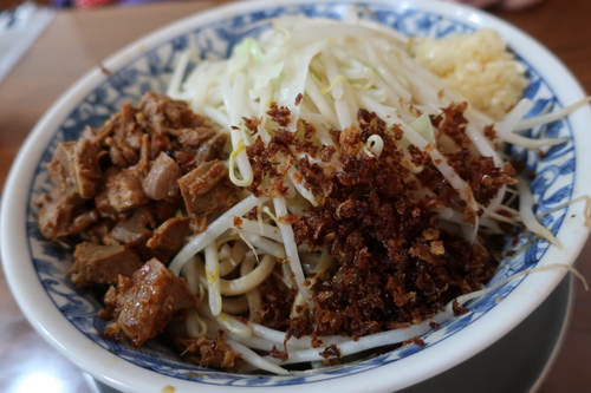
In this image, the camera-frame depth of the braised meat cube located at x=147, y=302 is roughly 211 mm.
